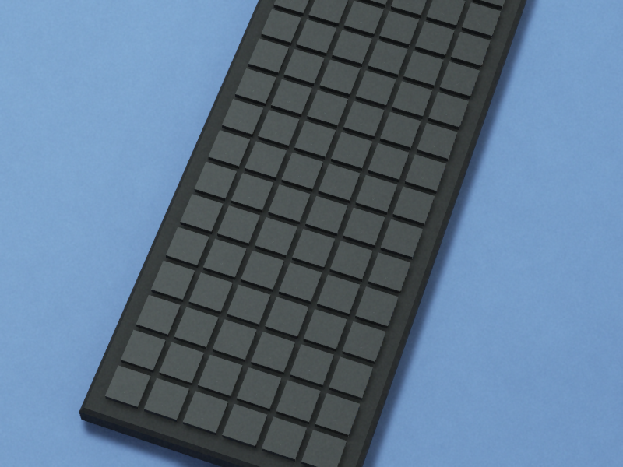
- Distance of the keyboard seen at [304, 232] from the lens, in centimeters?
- Approx. 83.9 centimetres.
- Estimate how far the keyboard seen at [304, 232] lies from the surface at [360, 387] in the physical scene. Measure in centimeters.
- Approx. 8.4 centimetres.
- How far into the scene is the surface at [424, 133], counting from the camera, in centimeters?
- Approx. 86.4 centimetres.
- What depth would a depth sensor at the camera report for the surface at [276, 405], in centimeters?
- Approx. 80.2 centimetres.
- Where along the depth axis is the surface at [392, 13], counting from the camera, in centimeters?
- Approx. 89.6 centimetres.
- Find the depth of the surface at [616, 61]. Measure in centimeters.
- Approx. 90.4 centimetres.
